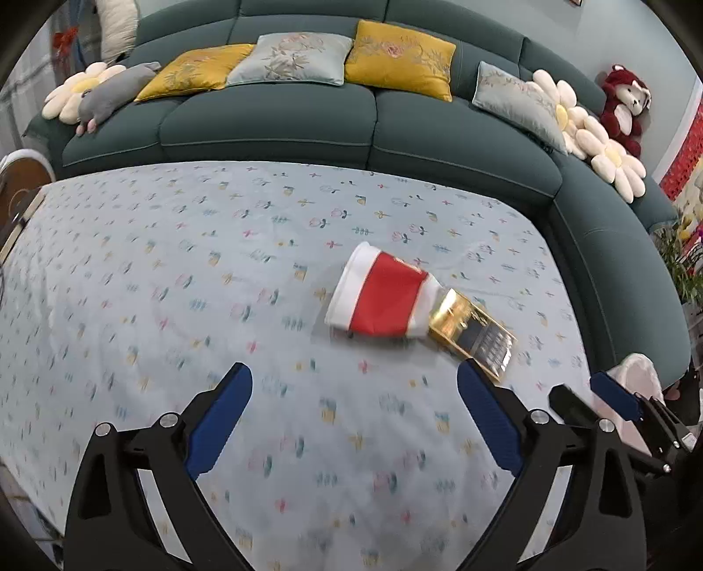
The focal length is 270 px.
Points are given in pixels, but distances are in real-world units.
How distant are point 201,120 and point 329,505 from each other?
0.906 m

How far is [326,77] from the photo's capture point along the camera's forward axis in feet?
2.237

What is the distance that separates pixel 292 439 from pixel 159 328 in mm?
159

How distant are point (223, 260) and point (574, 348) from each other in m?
0.426

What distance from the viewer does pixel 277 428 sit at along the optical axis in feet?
0.590

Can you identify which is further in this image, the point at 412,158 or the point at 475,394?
the point at 412,158

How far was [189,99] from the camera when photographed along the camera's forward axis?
0.638 meters

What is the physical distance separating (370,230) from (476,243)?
0.141 metres

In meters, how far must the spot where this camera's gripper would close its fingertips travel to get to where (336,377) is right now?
0.090

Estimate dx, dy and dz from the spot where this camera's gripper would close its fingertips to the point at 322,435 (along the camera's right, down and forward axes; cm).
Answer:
(-2.2, 7.9, 5.2)

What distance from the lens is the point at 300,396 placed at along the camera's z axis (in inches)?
7.77

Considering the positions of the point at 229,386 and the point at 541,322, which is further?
the point at 541,322

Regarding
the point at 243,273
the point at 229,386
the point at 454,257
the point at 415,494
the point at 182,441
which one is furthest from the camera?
the point at 454,257

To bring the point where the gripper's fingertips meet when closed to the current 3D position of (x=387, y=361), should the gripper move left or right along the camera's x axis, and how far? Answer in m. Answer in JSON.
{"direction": "right", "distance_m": 0.030}

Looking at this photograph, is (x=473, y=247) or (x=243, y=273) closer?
(x=243, y=273)

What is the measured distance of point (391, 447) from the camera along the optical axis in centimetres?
18.2

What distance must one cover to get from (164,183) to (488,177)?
83.2cm

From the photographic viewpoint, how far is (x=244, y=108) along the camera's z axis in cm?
61.2

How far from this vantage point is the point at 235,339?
215 mm

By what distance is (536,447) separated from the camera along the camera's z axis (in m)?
0.055

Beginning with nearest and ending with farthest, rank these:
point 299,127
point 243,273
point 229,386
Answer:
1. point 229,386
2. point 243,273
3. point 299,127

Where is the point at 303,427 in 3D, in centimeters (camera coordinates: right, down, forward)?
(-3.7, 10.8, 18.4)

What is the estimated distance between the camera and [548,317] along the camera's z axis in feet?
0.885

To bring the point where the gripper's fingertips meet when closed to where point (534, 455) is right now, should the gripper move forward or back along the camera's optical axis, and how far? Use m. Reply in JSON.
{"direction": "back", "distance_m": 0.078}

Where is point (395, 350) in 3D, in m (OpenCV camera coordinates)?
(0.037, 0.057, 0.229)

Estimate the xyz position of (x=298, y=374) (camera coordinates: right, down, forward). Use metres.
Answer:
(-0.043, 0.072, 0.207)

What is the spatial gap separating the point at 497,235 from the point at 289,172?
12.07 inches
